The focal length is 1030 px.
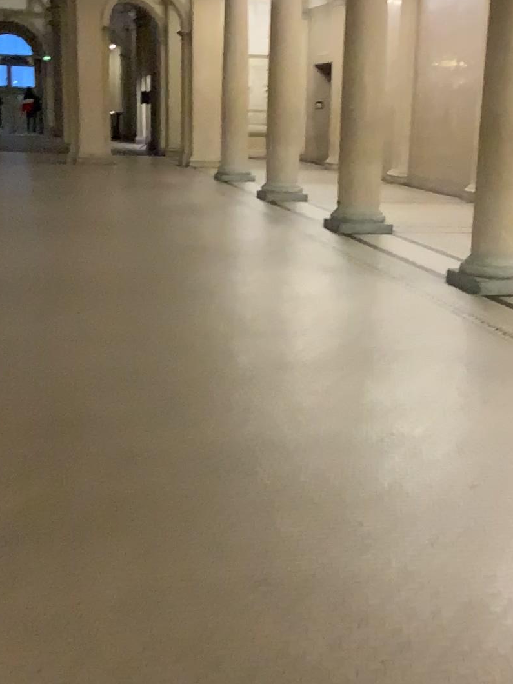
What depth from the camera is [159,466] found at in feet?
14.3

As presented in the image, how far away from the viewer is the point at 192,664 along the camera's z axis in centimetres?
283

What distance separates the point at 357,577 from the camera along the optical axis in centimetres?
337

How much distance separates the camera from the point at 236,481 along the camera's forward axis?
4.23 meters

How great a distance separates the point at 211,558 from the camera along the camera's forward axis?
3.50 meters

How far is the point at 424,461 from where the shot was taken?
4.48 meters

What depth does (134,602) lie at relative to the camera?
10.5 ft
